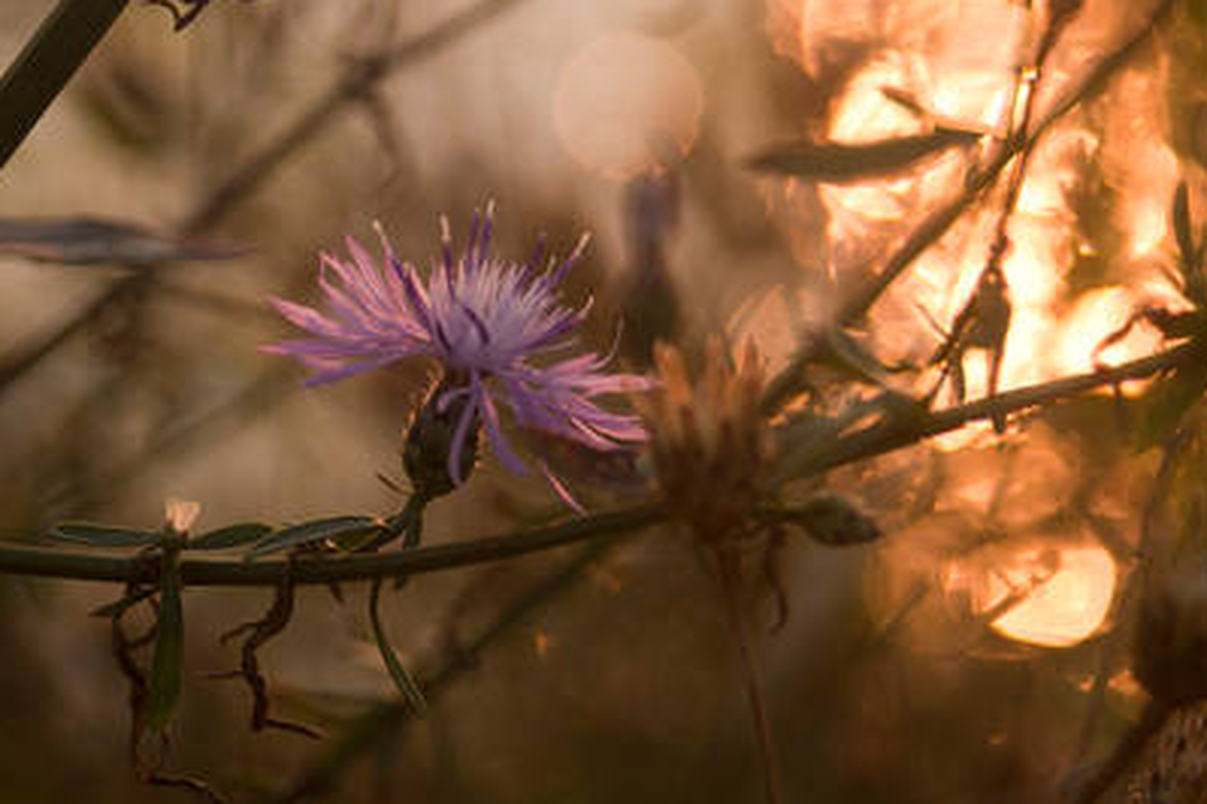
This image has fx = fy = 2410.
The span of the green leaf at column 857, row 155 along its longest direction is 1.5 cm.
Along its longest axis, the purple flower at column 467, row 343 measures 2.6 cm.
The purple flower at column 467, row 343 is at a depth of 16.0 cm.
From the lens, the green leaf at column 857, row 155 is about 15.6 cm away.
